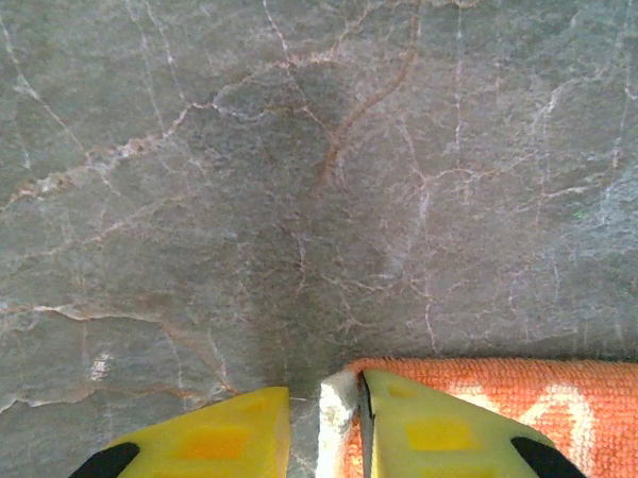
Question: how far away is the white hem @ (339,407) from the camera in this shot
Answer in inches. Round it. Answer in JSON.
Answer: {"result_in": 4}

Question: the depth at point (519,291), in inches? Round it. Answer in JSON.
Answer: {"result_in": 4}

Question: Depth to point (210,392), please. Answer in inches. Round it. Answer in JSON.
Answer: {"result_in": 4}

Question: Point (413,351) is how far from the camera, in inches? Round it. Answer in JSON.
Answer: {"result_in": 4}

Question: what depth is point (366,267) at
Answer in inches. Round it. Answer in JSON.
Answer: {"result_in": 3}

